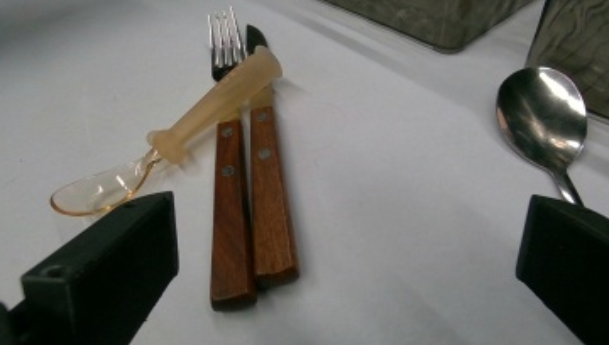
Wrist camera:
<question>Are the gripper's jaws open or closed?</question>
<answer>Open</answer>
<question>Depth-wise, the wooden-handled fork seen at (232,212) or the surface at (22,32): which comes first? Answer in a sentence.</question>
<answer>When the wooden-handled fork seen at (232,212) and the surface at (22,32) are compared by distance to the camera, the closer is the wooden-handled fork seen at (232,212).</answer>
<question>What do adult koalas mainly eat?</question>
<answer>Adult koalas mainly eat eucalyptus leaves.</answer>
<question>Which is nearer to us in this shot, the surface at (332,252) or the surface at (230,104)? Answer in a sentence.</question>
<answer>In the depth comparison of the surface at (332,252) and the surface at (230,104), the closer one is the surface at (332,252).</answer>
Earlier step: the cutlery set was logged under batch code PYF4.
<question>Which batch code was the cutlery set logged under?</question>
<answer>PYF4</answer>
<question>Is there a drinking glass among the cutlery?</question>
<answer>No, there isn't.</answer>
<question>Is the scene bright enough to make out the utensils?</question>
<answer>Yes, the light is a little dull but the utensils are easy to make out.</answer>
